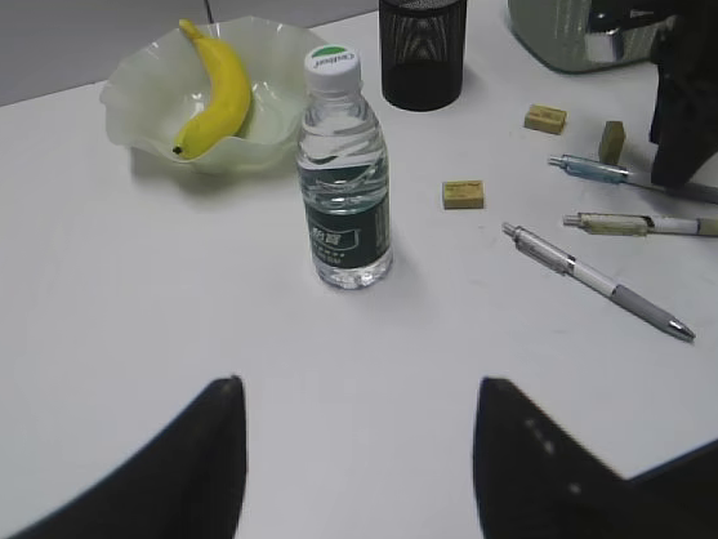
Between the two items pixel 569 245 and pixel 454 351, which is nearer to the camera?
pixel 454 351

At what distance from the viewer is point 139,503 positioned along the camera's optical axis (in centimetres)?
7.7

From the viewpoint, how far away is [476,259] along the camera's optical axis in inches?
18.64

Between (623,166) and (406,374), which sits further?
(623,166)

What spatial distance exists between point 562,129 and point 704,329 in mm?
223

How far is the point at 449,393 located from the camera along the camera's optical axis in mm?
401

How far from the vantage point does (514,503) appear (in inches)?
3.77

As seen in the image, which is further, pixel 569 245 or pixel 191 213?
pixel 191 213

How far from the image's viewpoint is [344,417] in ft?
1.29

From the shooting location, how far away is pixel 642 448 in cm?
37.1

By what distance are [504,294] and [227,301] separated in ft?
0.65

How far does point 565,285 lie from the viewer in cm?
45.3

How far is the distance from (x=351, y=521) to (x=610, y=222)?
11.36 inches

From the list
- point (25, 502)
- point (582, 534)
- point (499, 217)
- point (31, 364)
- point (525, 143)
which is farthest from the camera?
point (525, 143)

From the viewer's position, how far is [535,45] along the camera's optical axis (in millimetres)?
636

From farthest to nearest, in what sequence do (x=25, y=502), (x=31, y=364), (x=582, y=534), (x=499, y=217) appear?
(x=499, y=217)
(x=31, y=364)
(x=25, y=502)
(x=582, y=534)

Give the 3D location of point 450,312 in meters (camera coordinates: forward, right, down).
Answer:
(0.442, 0.063, 0.030)

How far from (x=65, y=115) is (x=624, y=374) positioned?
564 millimetres

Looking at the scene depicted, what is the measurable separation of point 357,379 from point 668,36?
1.001ft

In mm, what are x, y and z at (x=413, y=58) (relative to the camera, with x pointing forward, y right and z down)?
(562, 48, -188)

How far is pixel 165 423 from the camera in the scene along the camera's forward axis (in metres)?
0.40

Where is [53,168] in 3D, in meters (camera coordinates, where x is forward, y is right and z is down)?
(0.580, -0.282, -0.093)

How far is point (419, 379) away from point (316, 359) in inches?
2.74
